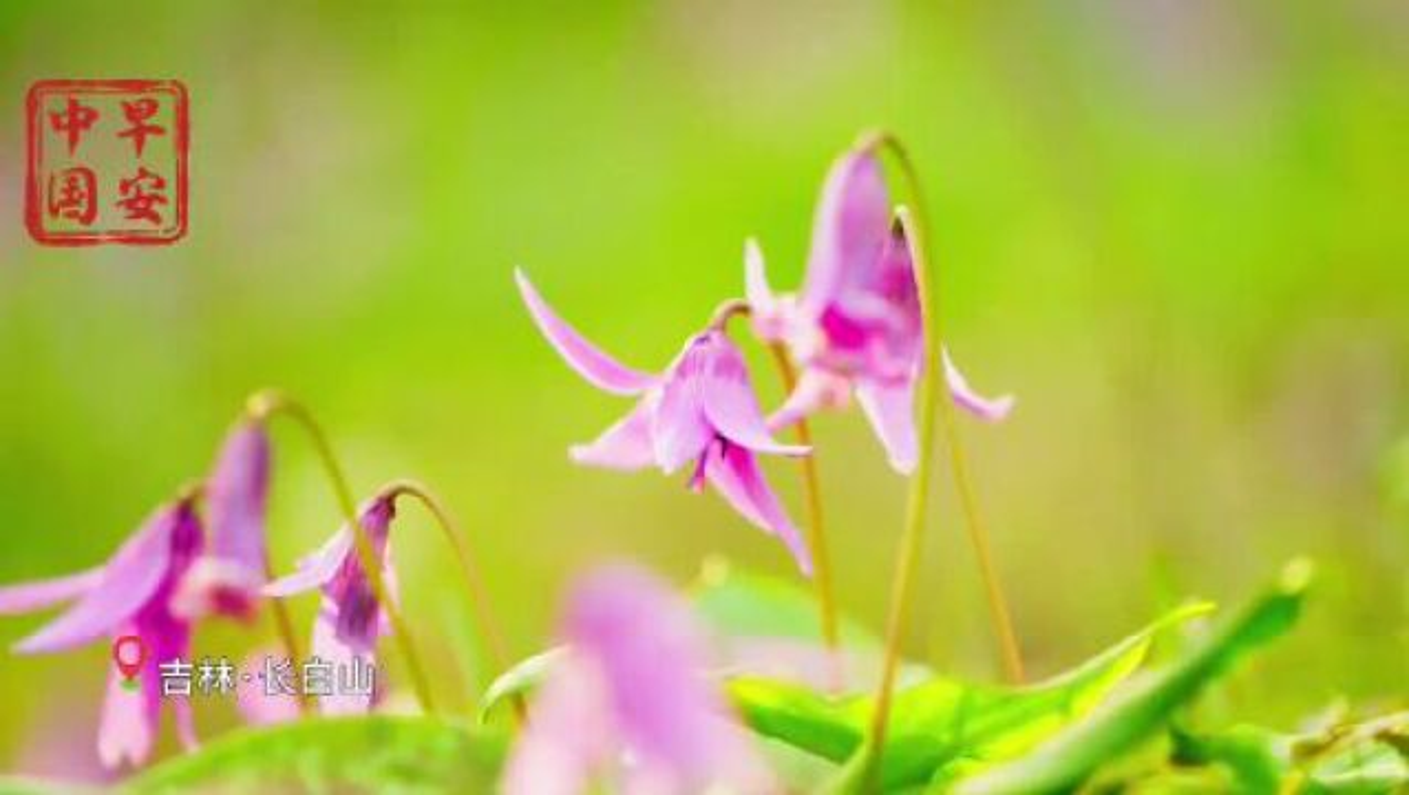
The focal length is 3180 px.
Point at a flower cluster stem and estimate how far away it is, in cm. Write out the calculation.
Pixel: (924, 473)
Edges: (871, 782), (888, 133)
Size in pixels = sqrt((888 - 871)^2 + (782 - 133)^2) = 649 px
True size ≈ 9.1 cm
Depth = focal length * true size / size in pixels = 3180 * 9.1 / 649 = 44.6 cm
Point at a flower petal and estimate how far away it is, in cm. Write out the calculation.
Pixel: (115, 586)
Edges: (18, 652), (188, 513)
Size in pixels = sqrt((188 - 18)^2 + (652 - 513)^2) = 220 px
True size ≈ 3.3 cm
Depth = focal length * true size / size in pixels = 3180 * 3.3 / 220 = 47.7 cm
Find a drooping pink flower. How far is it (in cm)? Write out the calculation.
Pixel: (857, 314)
Edges: (829, 173), (897, 469)
Size in pixels = sqrt((897 - 829)^2 + (469 - 173)^2) = 304 px
True size ≈ 4.5 cm
Depth = focal length * true size / size in pixels = 3180 * 4.5 / 304 = 47.1 cm
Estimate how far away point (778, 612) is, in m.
0.59
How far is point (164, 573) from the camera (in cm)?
48.4
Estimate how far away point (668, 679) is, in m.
0.41
